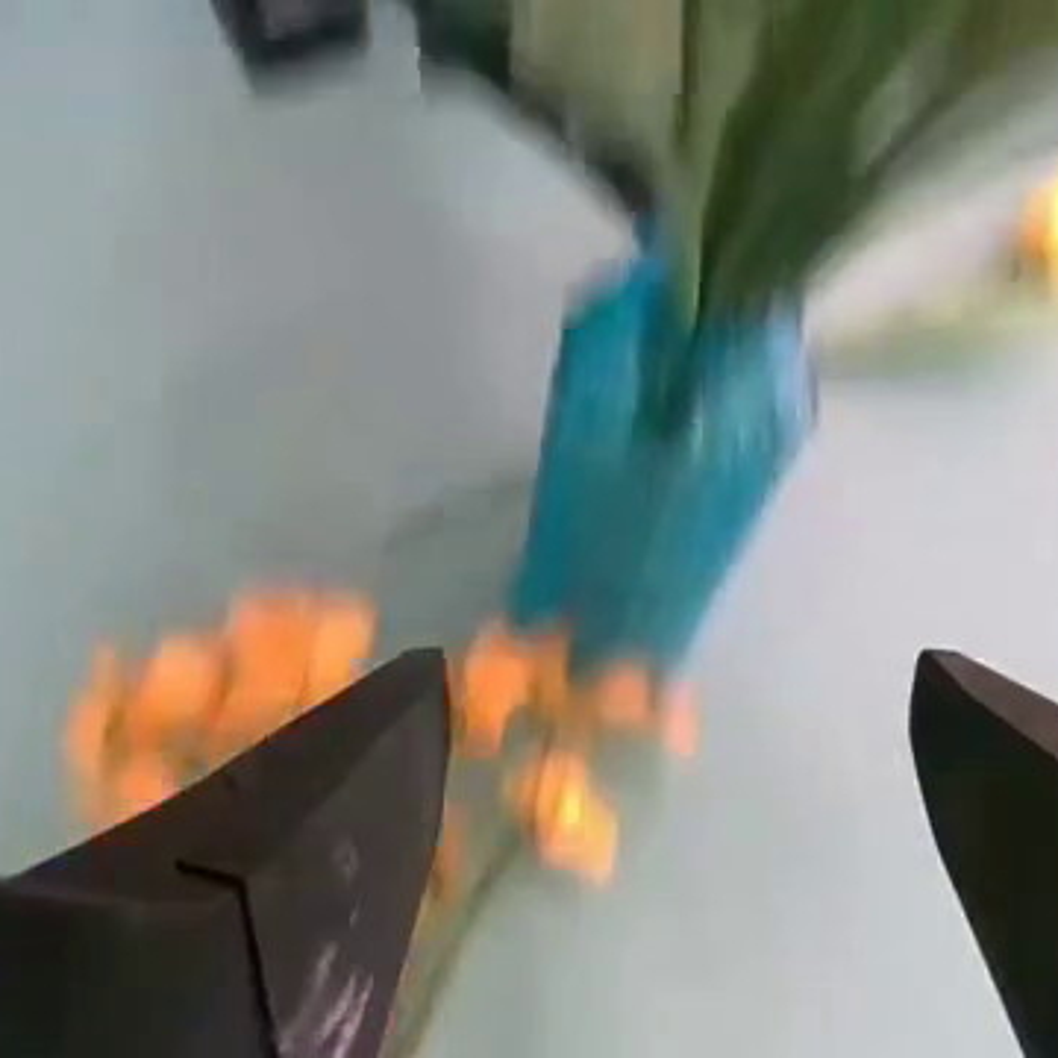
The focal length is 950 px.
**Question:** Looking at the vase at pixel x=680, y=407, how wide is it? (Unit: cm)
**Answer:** 5.2

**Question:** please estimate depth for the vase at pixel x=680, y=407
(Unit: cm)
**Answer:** 19.1

